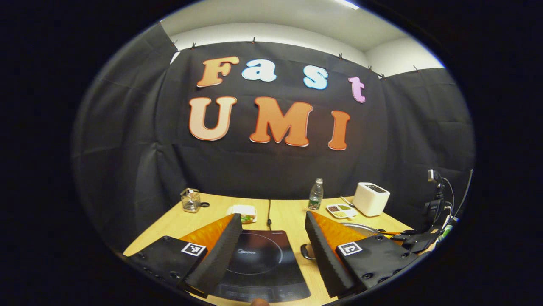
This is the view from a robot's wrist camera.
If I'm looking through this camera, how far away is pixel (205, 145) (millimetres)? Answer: 759mm
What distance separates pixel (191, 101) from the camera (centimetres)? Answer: 71.3cm
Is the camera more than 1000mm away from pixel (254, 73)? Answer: No
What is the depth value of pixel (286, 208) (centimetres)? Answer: 66.7cm
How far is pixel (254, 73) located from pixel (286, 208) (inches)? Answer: 37.1in
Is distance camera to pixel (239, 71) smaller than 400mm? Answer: No
